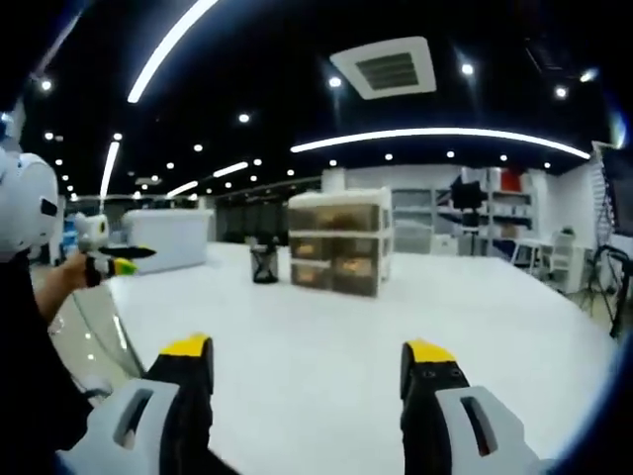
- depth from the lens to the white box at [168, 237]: 0.7 m
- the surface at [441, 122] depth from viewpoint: 2.7 m
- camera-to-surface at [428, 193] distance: 4.5 m
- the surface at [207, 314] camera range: 0.4 m
